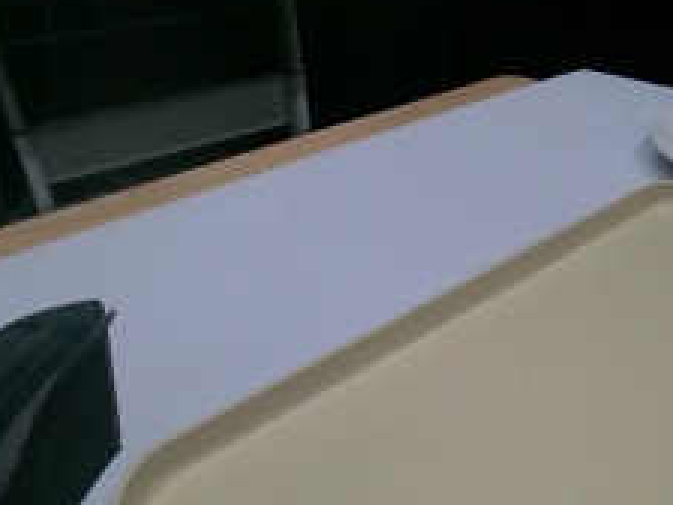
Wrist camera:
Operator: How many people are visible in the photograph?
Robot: There are no people visible in the photograph.
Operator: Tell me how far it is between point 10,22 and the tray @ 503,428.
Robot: About 168.1 centimeters
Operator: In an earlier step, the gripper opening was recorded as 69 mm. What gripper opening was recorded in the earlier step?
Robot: 69 mm
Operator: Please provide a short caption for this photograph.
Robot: Cream tray on a white surface
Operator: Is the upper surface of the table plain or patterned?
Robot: Plain
